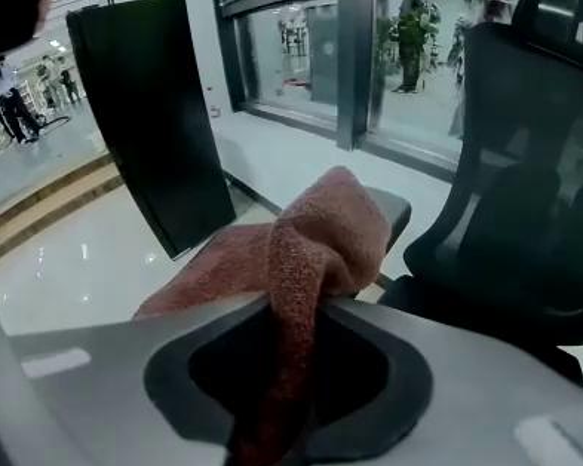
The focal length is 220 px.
Where along the depth axis is point <212, 162>, counting from the camera? Roughly is fine. Point <212, 162> sits about 931 millimetres away.
i need the depth for the black panel at <150, 120>
Roughly is fine. If it isn't there, say "skip". The black panel at <150, 120> sits about 645 millimetres away.
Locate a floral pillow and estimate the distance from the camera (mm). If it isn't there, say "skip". skip
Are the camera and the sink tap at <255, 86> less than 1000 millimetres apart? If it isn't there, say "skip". skip
